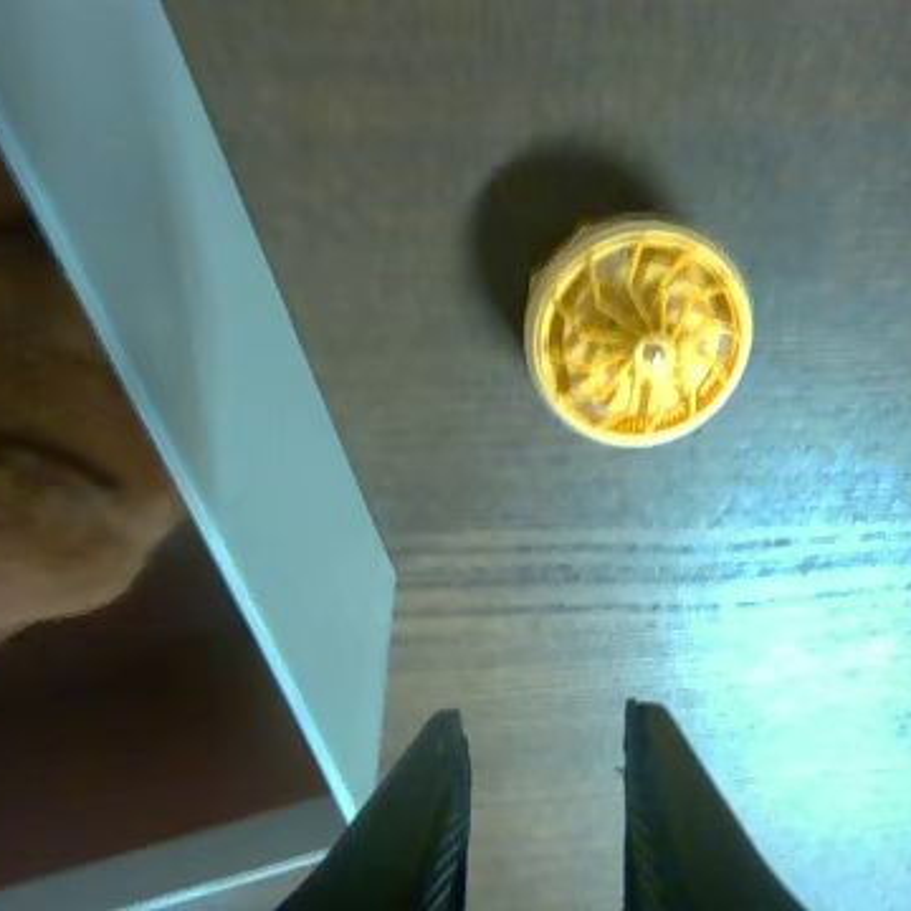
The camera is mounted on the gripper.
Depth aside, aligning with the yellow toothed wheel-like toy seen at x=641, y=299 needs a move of 25mm to the right and 26mm up.
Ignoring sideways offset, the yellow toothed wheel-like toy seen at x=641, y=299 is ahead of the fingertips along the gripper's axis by 109mm.
